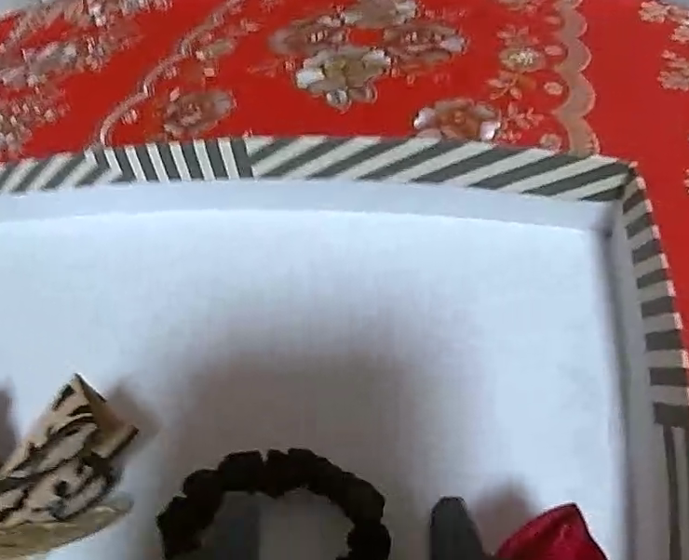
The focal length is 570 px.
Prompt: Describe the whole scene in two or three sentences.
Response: A white box or tray with a striped rim sits on a red cloth with a floral pattern. Inside it, near the bottom of the view, are a dark ring-shaped scrunchie, a cream and black patterned fabric piece on the left and a red fabric piece on the right. Dark grey gripper tips also show at the bottom edge.

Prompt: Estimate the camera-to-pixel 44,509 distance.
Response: The camera is 13.9 centimeters from pixel 44,509.

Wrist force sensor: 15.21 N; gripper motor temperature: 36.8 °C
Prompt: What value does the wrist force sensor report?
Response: The wrist force sensor reports 15.21 N.

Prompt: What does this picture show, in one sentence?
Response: It shows a few fabric accessories in a white tray with a striped rim, placed on a red floral cloth.

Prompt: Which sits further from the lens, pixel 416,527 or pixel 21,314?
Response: It would be pixel 21,314.

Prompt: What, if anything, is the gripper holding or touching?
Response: The gripper doesn't appear to be holding anything, though one of its tips is right by the dark scrunchie.

